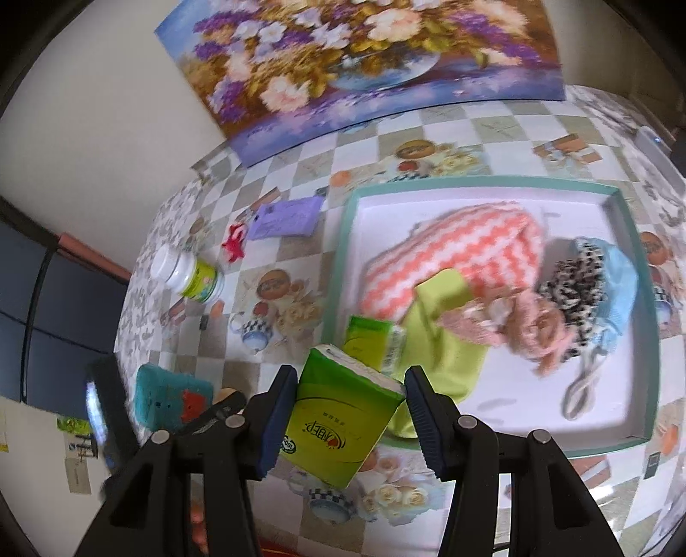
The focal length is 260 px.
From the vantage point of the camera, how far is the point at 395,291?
21.2cm

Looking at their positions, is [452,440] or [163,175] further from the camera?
[163,175]

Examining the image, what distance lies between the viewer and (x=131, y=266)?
1.171m

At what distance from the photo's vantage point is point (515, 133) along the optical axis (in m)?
0.229

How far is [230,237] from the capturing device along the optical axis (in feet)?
1.126

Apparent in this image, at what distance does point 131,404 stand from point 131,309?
258 mm

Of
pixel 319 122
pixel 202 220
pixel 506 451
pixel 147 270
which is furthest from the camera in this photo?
pixel 147 270

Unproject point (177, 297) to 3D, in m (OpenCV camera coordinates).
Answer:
(-0.309, -0.007, 0.408)

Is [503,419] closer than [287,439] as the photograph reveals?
No

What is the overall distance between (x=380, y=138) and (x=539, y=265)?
0.270 metres

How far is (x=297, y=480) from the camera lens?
8.41 inches

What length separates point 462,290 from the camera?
0.193 meters

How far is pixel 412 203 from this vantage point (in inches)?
10.08

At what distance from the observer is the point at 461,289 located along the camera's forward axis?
0.193 meters

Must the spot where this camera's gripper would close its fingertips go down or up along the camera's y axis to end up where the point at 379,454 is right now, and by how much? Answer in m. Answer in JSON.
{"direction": "down", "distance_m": 0.093}

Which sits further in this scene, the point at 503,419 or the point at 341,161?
the point at 341,161

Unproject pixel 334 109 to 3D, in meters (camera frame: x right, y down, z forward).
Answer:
(-0.021, -0.303, 0.333)

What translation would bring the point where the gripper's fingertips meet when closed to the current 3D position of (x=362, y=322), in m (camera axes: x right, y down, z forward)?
(0.010, -0.020, 0.072)

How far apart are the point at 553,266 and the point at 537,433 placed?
0.590ft

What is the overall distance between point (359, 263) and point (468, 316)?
5.22 inches

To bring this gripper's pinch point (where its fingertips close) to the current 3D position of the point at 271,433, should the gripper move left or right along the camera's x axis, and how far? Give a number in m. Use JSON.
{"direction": "left", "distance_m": 0.026}

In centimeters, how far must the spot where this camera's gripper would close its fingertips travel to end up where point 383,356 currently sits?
5.6

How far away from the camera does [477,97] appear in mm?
266

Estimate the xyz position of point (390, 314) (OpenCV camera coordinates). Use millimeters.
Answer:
(35, 10, 212)

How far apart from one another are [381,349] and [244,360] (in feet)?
0.604

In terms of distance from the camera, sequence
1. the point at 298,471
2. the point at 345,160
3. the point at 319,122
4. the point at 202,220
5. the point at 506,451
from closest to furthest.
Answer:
the point at 506,451 < the point at 298,471 < the point at 345,160 < the point at 319,122 < the point at 202,220

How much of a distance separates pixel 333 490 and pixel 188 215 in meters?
0.606
